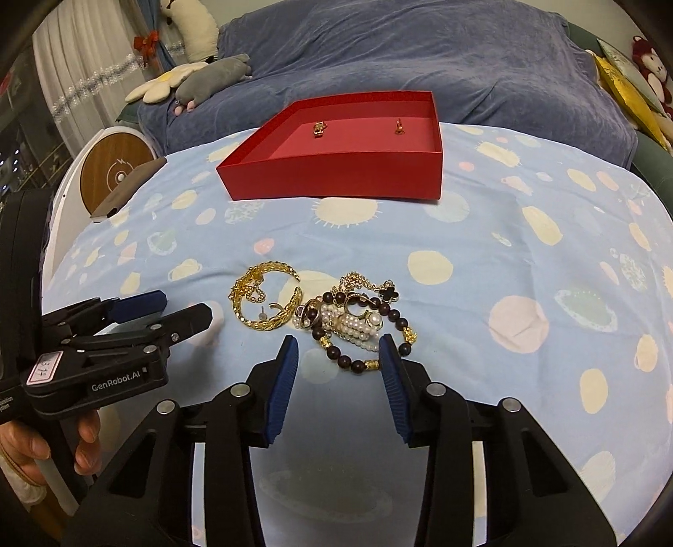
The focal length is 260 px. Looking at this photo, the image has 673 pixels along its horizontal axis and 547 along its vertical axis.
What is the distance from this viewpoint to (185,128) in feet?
2.935

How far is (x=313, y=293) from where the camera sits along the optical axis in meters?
0.188

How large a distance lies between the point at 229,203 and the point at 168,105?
121.1 cm

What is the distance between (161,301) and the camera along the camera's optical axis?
188 mm

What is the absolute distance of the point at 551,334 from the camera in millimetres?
130

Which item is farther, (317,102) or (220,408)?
(317,102)

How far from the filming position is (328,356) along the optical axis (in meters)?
0.154

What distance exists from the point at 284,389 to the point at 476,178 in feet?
0.900

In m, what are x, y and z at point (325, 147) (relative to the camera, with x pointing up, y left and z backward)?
(0.178, 0.016, -0.335)

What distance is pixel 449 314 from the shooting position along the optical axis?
0.159 metres

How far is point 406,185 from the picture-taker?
217 millimetres

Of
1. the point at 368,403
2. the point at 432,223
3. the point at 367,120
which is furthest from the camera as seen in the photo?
the point at 367,120

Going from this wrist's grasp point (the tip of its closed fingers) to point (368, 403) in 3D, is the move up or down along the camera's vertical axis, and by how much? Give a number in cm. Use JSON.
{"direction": "down", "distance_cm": 3.8}

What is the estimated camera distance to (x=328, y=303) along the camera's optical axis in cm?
17.5

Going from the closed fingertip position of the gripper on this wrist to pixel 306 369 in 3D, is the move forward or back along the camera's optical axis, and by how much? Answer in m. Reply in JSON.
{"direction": "forward", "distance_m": 0.024}

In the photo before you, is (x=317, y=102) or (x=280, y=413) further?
(x=317, y=102)

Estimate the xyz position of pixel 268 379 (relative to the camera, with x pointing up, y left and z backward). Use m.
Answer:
(-0.038, 0.024, -0.085)

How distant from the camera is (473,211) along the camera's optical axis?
21.3 cm

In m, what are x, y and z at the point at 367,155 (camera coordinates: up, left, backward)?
(0.100, -0.026, -0.203)

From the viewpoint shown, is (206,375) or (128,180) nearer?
(206,375)

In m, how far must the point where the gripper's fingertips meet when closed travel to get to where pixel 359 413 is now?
0.044

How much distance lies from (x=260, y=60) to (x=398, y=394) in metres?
1.604

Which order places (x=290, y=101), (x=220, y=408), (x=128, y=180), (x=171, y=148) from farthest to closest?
1. (x=171, y=148)
2. (x=290, y=101)
3. (x=128, y=180)
4. (x=220, y=408)

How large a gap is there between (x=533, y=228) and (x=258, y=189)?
284mm

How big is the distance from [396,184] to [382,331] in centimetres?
13.4

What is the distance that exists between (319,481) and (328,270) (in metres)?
0.148

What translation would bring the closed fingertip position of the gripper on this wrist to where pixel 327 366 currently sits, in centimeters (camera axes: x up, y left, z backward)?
(-2.1, 0.7, -2.3)
